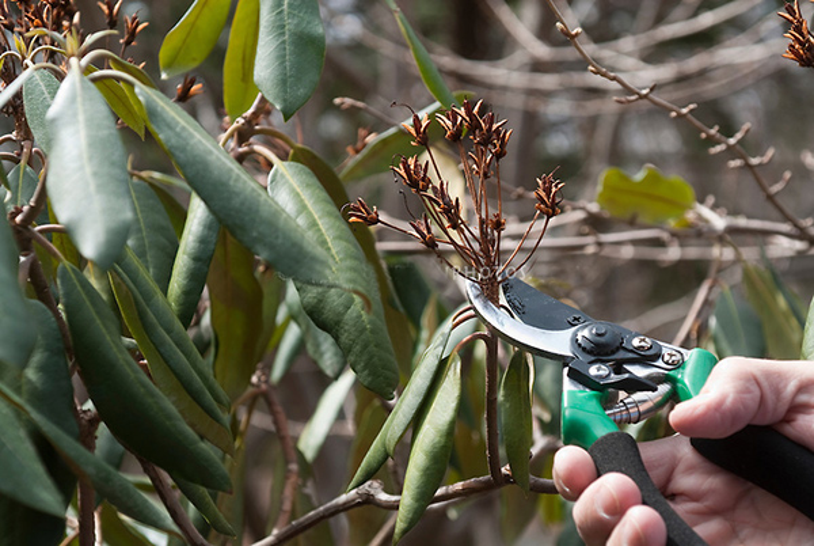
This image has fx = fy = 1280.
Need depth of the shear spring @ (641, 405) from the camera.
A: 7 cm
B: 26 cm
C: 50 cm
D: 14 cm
C
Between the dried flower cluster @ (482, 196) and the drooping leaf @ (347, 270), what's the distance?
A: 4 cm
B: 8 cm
B
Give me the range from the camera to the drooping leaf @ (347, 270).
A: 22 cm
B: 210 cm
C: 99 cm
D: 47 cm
D
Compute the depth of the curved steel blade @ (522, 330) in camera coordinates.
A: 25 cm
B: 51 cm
B
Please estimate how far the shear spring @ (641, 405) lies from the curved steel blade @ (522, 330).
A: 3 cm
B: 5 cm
B
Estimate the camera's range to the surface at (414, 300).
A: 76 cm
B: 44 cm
A
